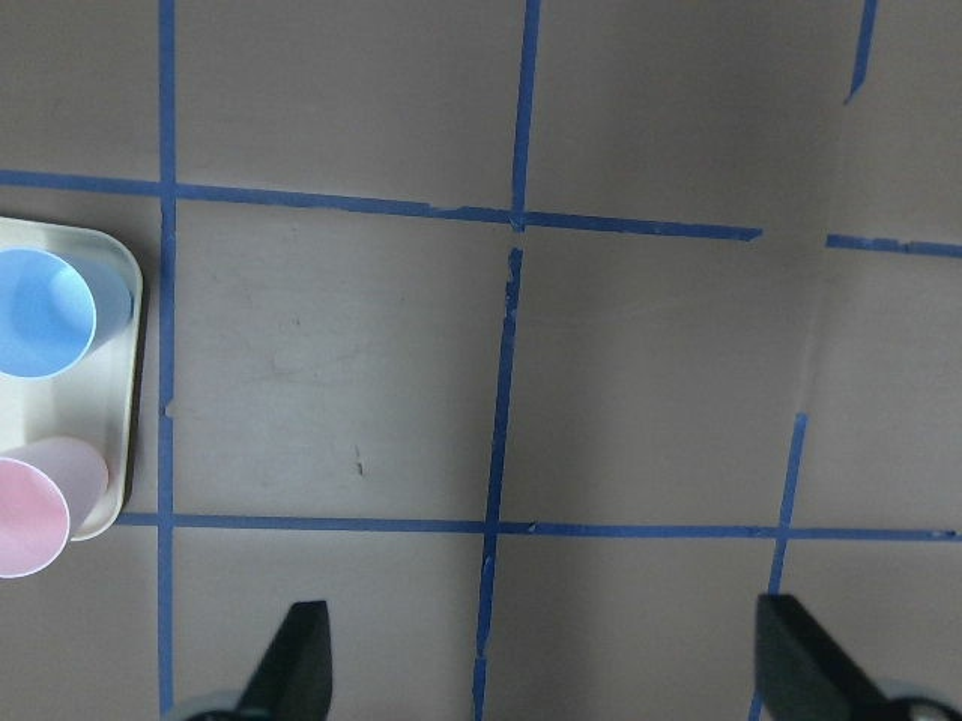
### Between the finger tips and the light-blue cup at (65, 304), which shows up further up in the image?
The light-blue cup at (65, 304).

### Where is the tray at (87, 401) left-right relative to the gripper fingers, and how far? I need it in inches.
Left by 10.3in.

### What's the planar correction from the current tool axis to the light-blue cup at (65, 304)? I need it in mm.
Left by 273mm / up by 63mm.

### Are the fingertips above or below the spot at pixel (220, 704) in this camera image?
Above.

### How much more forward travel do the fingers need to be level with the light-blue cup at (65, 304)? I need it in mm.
Roughly 275mm.

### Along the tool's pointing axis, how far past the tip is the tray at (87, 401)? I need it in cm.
Roughly 27.3cm.

